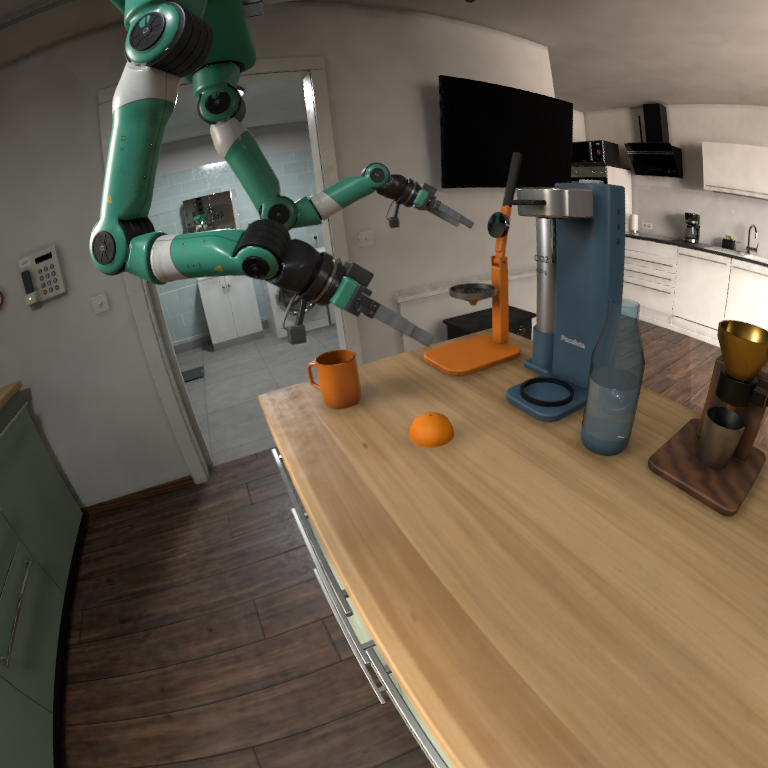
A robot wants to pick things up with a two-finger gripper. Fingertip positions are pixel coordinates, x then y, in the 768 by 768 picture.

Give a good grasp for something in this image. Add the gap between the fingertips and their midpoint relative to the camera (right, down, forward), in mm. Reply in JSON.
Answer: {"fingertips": [[404, 431], [457, 435]], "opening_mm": 86, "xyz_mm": [73, 78, 605]}

